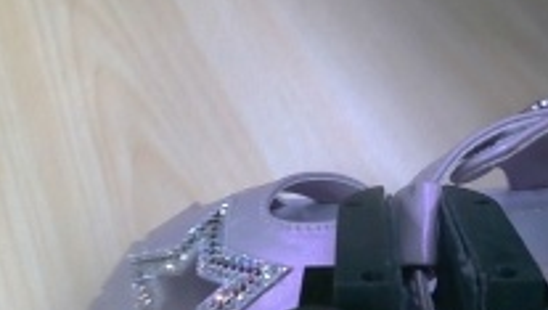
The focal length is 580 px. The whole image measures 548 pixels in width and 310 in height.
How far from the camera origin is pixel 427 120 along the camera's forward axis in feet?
0.63

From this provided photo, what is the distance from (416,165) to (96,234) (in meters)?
0.11

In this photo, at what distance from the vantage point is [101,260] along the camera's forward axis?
7.72 inches

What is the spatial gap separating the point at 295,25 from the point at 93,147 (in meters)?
0.09

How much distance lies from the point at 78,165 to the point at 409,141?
0.12 m

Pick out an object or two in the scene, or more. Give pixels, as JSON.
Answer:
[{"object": "purple band", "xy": [424, 223]}]

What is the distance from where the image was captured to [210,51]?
0.23 metres

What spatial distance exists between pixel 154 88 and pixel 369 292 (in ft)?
0.55

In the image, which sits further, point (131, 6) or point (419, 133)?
point (131, 6)

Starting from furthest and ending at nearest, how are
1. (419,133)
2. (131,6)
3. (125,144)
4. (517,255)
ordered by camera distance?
(131,6) → (125,144) → (419,133) → (517,255)

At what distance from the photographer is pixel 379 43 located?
211mm

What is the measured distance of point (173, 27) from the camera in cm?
23.9

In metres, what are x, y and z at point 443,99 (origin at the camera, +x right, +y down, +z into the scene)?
(0.058, -0.019, 0.193)

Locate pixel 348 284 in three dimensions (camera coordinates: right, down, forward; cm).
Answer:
(1.0, 1.7, 7.5)

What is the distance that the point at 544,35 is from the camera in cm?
19.5

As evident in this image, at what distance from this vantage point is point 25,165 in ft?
0.73

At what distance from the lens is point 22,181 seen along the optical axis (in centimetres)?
22.0

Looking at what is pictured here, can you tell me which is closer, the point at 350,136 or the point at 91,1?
the point at 350,136
